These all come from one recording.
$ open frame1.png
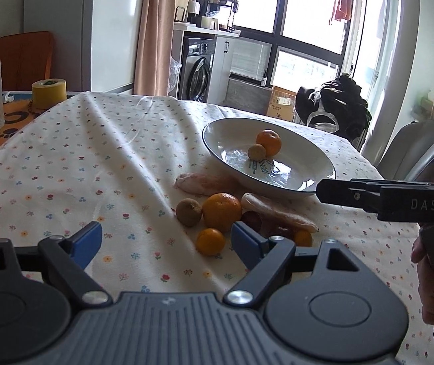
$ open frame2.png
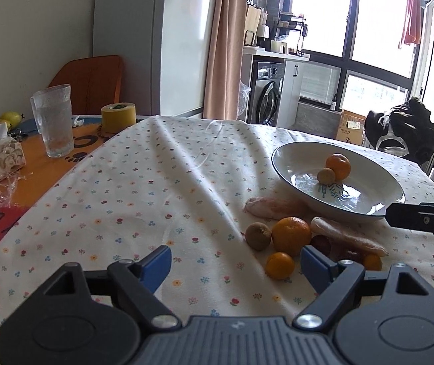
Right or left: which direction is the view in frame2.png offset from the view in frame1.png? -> Left
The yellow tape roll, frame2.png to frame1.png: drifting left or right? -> Left
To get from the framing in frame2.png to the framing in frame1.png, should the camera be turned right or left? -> Right
